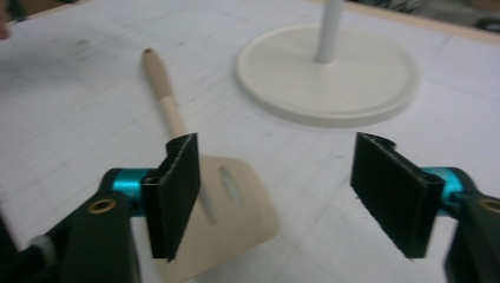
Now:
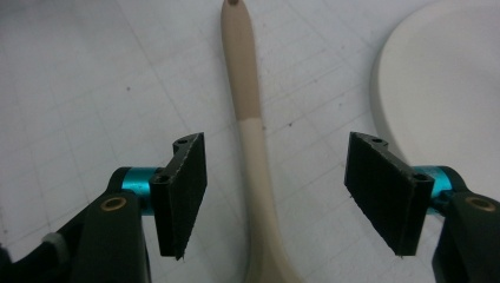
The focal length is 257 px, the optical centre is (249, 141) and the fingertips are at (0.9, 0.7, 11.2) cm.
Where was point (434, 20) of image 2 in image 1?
[261, 43]
